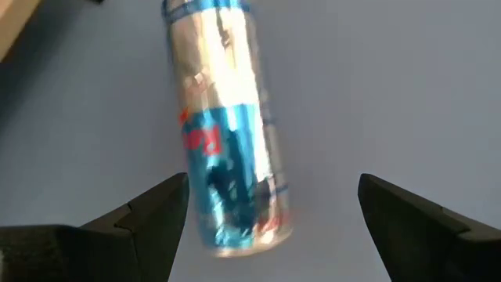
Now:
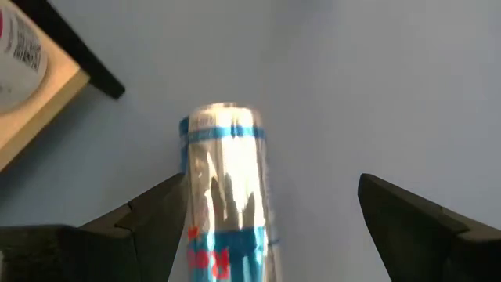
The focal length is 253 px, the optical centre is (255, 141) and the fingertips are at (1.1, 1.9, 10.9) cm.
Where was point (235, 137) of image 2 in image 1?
[221, 9]
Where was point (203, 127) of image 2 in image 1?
[183, 2]
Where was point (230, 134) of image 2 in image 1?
[214, 6]
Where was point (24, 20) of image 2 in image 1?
out of view
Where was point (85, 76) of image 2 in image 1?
out of view
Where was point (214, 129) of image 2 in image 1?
[195, 2]
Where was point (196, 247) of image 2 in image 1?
[188, 128]
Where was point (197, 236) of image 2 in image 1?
[188, 117]
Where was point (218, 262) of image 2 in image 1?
[210, 139]
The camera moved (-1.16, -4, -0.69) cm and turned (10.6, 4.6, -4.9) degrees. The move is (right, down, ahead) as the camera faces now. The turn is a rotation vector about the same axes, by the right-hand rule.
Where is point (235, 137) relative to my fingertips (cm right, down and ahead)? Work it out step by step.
Match in image 1: (221, 9)
Lens distortion: small
Without the rotation = (221, 9) rotated by (-10.6, -4.6, 4.9) degrees = (212, 60)
Disparity in y = 60 − 137 = -77 px
Pixels from centre = 60 − 141 = -81 px
Depth = (focal length × move down − pixels from centre × move ahead) / disparity = (253 × (-4) − (-81) × (-0.69)) / (-77) = (-1012 − 55.89) / (-77) = -1067.89 / (-77) = 13.9 cm
Right of the camera = (x − centre x) × depth / focal length = (235 − 255) × 13.9 / 253 = -1.1 cm
Down from the camera = (y − centre y) × depth / focal length = (137 − 141) × 13.9 / 253 = -0.2 cm
Offset = (right, down, depth) − fingertips = (-1.1, -0.2, 13.9) − (1.1, 1.9, 10.9) = (-2.2, -2.1, 3.0) cm
Between the fingers? no
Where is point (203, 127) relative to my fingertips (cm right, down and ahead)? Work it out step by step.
Match in image 1: (183, 2)
Lens distortion: small
Without the rotation = (183, 2) rotated by (-10.6, -4.6, 4.9) degrees = (177, 49)
Disparity in y = 49 − 127 = -78 px
Pixels from centre = 49 − 141 = -92 px
Depth = (focal length × move down − pixels from centre × move ahead) / disparity = (253 × (-4) − (-92) × (-0.69)) / (-78) = (-1012 − 63.48) / (-78) = -1075.48 / (-78) = 13.8 cm
Right of the camera = (x − centre x) × depth / focal length = (203 − 255) × 13.8 / 253 = -2.8 cm
Down from the camera = (y − centre y) × depth / focal length = (127 − 141) × 13.8 / 253 = -0.8 cm
Offset = (right, down, depth) − fingertips = (-2.8, -0.8, 13.8) − (1.1, 1.9, 10.9) = (-3.9, -2.7, 2.9) cm
Between the fingers? no
